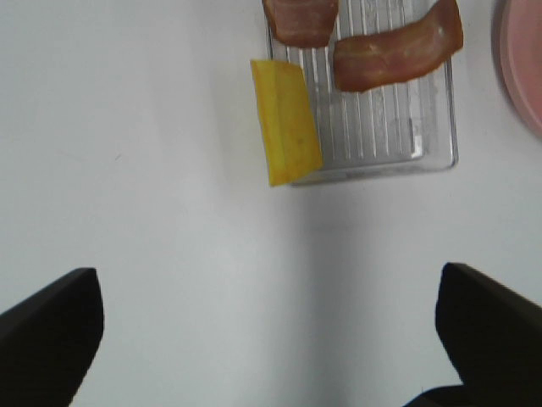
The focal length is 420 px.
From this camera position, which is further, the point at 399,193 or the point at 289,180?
the point at 399,193

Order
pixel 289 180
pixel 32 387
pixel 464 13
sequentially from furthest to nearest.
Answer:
pixel 464 13 → pixel 289 180 → pixel 32 387

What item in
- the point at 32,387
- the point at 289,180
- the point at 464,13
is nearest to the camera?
the point at 32,387

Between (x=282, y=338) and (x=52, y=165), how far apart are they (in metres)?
0.247

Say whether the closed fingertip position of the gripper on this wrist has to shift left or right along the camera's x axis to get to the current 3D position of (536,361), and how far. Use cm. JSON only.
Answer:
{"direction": "right", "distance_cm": 5.2}

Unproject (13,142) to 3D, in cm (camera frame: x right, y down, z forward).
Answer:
(-21.5, -3.5, 35.4)

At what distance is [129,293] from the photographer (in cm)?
36.4

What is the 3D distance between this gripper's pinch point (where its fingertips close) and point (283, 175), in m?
0.183

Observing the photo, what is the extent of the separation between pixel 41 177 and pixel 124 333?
5.95 inches

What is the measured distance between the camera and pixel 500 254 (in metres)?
0.367

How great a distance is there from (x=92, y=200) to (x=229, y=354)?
0.179m

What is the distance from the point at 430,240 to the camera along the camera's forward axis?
0.365 m

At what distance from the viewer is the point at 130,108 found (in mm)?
354

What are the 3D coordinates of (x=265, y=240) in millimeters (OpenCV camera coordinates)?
(-3, 48, 363)

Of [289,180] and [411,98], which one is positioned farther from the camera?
[411,98]

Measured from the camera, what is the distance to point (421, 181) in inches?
14.24

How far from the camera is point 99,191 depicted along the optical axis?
35.8 cm

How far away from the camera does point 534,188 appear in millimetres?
363

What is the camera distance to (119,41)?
35.1 centimetres

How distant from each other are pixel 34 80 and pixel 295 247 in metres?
0.260

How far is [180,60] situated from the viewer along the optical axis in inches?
13.88

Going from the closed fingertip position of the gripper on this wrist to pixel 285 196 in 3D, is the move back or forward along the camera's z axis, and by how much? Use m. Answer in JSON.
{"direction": "forward", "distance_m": 0.240}

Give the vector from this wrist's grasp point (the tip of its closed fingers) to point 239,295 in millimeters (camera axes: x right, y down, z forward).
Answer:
(-26, 65, 245)

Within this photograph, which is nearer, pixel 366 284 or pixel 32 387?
pixel 32 387

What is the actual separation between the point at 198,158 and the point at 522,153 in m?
0.278

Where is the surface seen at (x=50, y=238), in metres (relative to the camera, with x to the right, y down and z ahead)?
(-0.187, 0.046, 0.360)

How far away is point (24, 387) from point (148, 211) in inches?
11.06
